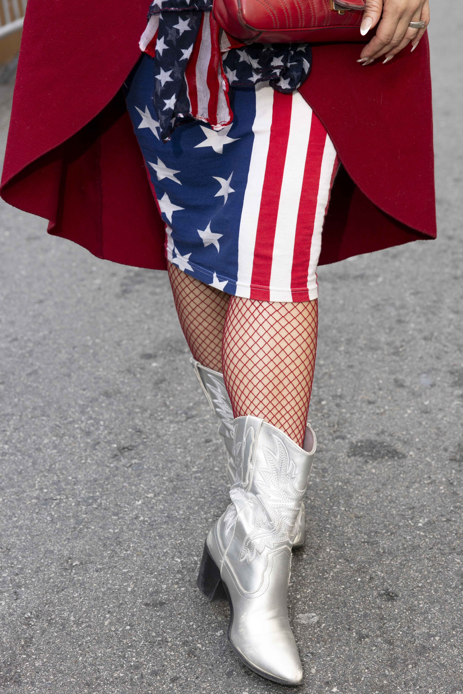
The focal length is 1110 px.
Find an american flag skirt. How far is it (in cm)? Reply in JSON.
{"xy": [240, 190], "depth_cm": 152.8}
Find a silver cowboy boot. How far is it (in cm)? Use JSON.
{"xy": [259, 547], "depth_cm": 159.1}
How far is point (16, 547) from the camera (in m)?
1.89
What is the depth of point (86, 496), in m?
2.02
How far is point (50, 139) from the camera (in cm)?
157.8
